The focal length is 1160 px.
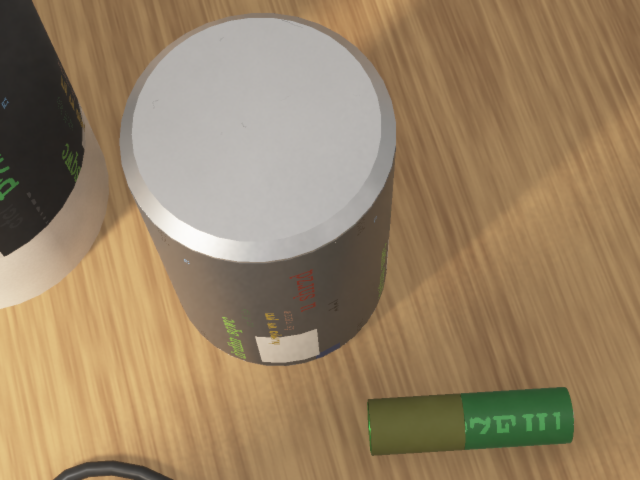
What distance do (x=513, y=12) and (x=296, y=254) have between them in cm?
19.0

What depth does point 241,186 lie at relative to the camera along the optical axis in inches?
11.81

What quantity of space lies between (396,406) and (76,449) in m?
0.108

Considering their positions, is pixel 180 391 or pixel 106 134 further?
pixel 106 134

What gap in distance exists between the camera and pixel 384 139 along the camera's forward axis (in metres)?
0.305

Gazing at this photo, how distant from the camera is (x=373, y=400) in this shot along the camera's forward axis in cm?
37.6

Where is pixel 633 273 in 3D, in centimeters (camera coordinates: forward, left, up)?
(40.4, -10.9, -1.2)

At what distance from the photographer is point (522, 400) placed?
14.63 inches

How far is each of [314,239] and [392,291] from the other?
0.113 meters

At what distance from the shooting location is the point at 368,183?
0.300 metres

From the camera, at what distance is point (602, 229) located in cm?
41.1

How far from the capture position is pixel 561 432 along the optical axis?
37.0 centimetres

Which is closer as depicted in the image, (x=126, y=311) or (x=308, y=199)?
(x=308, y=199)

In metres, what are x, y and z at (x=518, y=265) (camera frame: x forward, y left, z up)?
(0.407, -0.069, -0.009)

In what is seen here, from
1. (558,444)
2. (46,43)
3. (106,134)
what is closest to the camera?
(46,43)

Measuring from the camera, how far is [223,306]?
1.109ft
